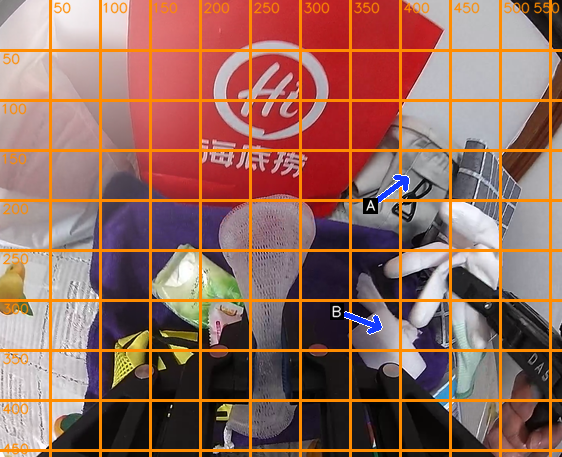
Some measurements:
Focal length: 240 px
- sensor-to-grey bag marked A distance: 272 millimeters
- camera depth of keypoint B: 197 millimeters
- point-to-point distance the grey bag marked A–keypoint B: 185 millimeters
